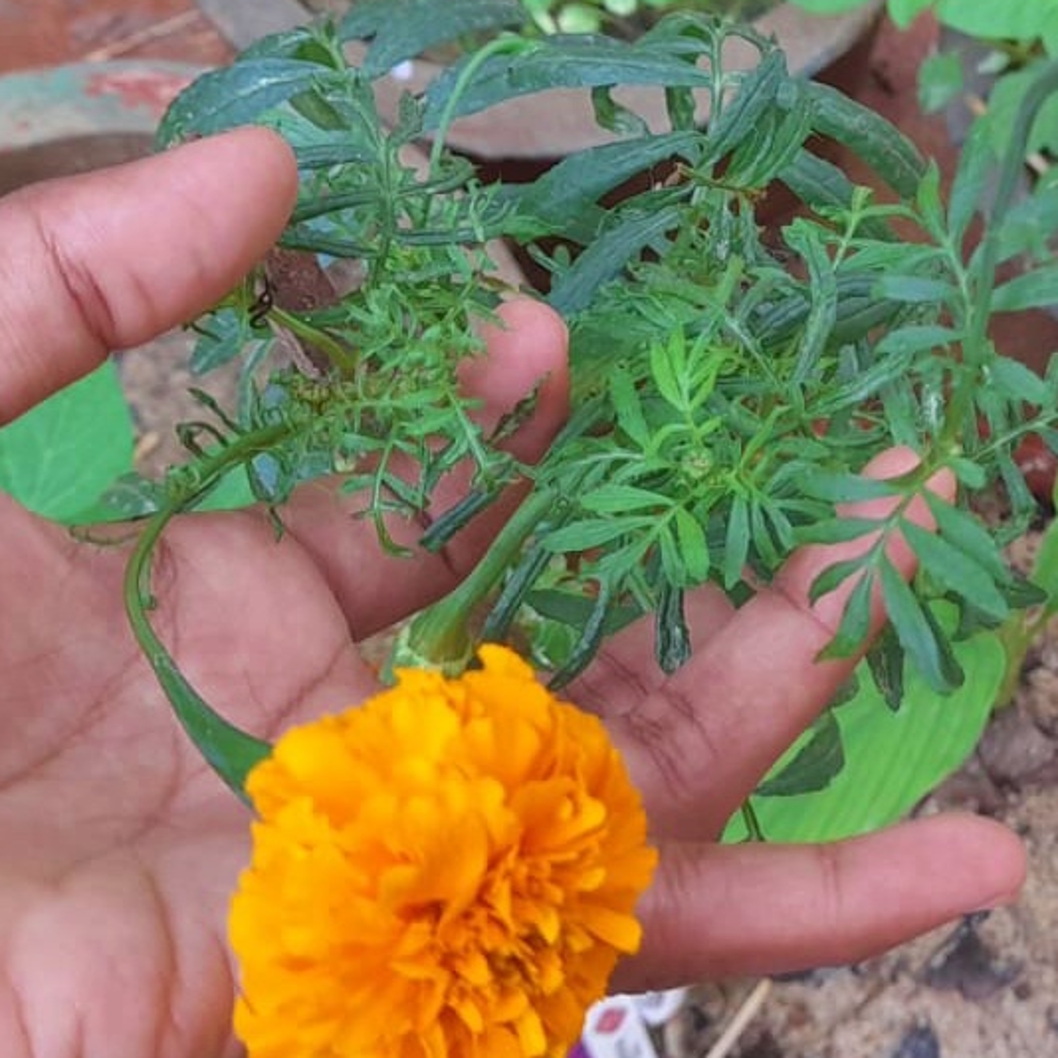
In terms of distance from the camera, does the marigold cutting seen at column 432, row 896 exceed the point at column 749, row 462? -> Nope.
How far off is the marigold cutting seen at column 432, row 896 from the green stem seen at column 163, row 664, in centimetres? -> 6.8 centimetres.
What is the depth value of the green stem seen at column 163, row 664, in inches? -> 15.1 inches.
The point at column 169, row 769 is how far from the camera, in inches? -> 17.6 inches.
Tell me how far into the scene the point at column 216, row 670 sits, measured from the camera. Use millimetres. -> 455 millimetres.
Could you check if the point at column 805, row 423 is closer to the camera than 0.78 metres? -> Yep.
